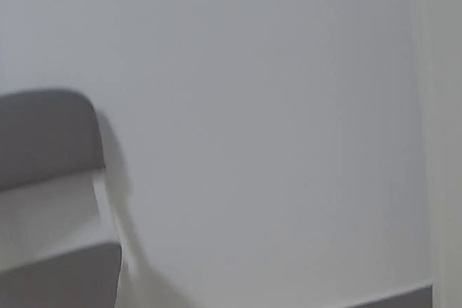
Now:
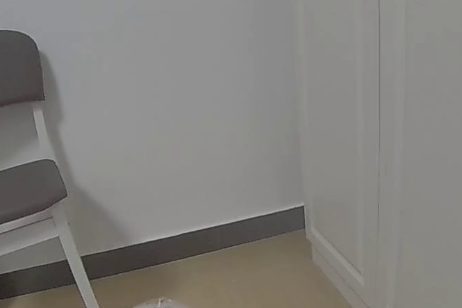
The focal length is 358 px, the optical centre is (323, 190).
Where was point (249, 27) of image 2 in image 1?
[353, 67]
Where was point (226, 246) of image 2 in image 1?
out of view
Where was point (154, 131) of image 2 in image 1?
[240, 204]
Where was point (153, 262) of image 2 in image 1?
out of view
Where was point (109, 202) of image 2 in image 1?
[188, 286]
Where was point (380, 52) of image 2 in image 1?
out of view
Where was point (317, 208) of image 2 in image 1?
out of view
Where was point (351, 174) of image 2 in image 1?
out of view
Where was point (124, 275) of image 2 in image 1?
out of view
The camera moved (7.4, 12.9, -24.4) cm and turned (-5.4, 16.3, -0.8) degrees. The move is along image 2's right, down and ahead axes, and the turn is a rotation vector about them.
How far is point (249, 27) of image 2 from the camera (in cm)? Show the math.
Same point in image 1: (353, 67)
Lens distortion: too large to triangulate
Estimated depth ≈ 103.2 cm
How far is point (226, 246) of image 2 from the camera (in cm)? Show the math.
Same point in image 1: out of view, so can't triangulate
Estimated depth ≈ 124.2 cm
